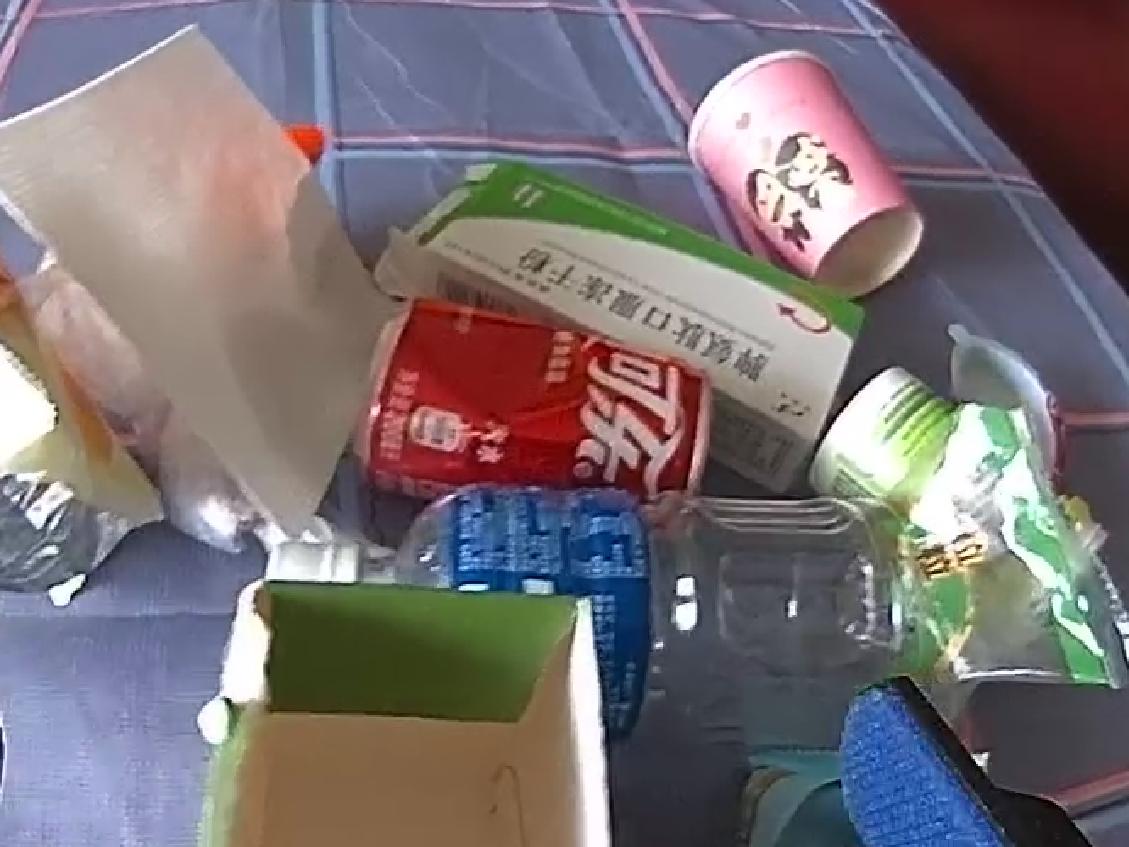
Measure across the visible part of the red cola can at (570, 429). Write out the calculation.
Real span ≈ 9.0 cm
Endpoints: (375, 386), (702, 459)
Span in the image = √((702 − 375)² + (459 − 386)²) = 335 px
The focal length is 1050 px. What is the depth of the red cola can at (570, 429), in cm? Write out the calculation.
Distance = focal length × real span ÷ span in the image = 1050 × 9.0 ÷ 335 = 28.2 cm
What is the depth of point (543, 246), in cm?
34.7
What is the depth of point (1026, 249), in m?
0.428
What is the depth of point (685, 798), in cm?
25.0
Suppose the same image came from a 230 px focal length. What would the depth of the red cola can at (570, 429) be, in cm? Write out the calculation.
Distance = focal length × real span ÷ span in the image = 230 × 9.0 ÷ 335 = 6.2 cm
